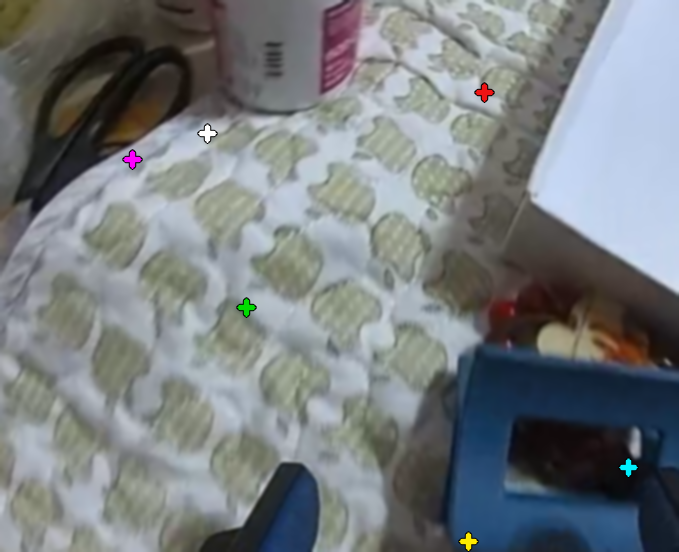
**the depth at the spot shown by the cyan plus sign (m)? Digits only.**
0.143

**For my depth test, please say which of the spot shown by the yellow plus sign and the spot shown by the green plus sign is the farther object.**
spot shown by the green plus sign

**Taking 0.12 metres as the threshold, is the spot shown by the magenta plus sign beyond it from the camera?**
yes

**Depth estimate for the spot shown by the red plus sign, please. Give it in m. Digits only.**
0.210

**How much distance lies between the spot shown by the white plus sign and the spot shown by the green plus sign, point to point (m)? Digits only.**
0.062

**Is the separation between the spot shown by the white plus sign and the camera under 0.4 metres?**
yes

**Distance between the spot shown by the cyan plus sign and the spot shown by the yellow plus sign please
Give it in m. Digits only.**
0.050

